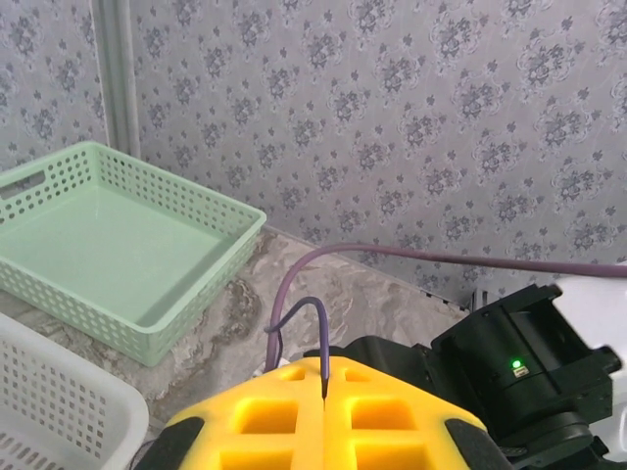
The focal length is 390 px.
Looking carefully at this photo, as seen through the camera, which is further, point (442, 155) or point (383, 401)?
point (442, 155)

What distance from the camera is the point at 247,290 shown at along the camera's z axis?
55.6 centimetres

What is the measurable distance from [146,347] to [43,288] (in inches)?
5.28

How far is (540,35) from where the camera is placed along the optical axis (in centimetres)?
46.4

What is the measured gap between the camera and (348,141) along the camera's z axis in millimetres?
617

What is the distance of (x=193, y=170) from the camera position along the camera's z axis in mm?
759

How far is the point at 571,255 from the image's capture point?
586 millimetres

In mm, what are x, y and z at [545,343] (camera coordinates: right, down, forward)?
(124, 59, 208)

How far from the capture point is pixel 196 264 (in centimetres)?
56.8

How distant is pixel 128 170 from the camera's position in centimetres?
62.3

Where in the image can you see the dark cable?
(322, 343)

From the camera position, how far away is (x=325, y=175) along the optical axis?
664 mm

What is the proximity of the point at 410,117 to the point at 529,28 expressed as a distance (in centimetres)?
17.7

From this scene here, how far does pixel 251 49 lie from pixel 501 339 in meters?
0.55

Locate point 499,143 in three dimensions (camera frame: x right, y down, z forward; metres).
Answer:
(0.257, -0.131, 0.542)

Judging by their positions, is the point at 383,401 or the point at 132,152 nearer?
the point at 383,401

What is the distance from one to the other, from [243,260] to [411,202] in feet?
0.94
